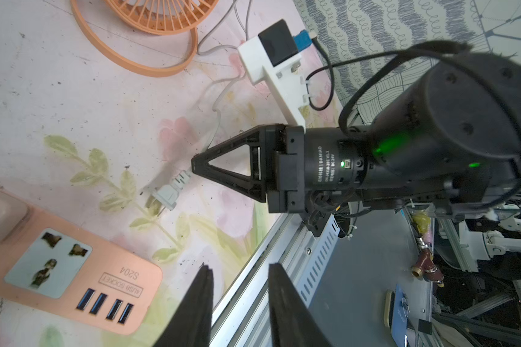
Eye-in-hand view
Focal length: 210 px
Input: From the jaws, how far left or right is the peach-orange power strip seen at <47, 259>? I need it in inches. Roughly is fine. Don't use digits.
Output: five inches to the left
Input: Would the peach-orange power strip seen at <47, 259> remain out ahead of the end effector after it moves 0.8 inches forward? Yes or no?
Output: yes
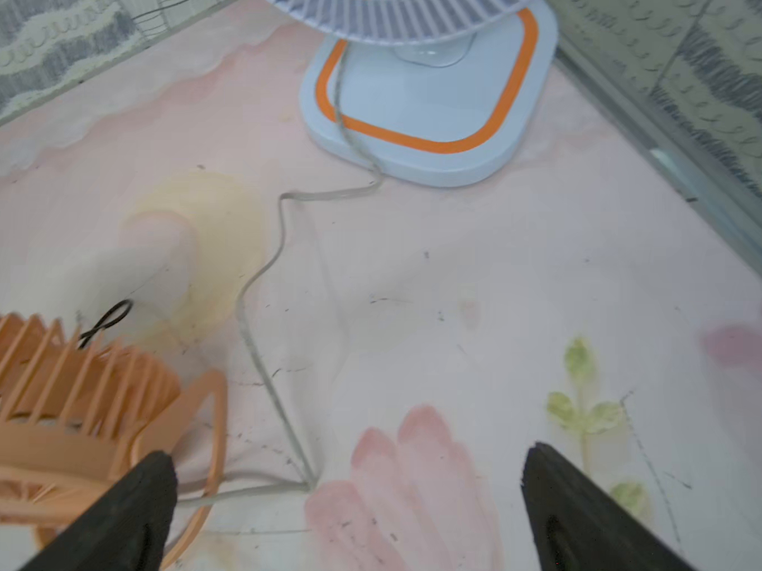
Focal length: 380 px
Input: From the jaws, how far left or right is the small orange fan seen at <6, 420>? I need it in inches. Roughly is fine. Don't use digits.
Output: six inches to the left
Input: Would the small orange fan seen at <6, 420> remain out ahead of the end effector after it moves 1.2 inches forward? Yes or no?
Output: yes
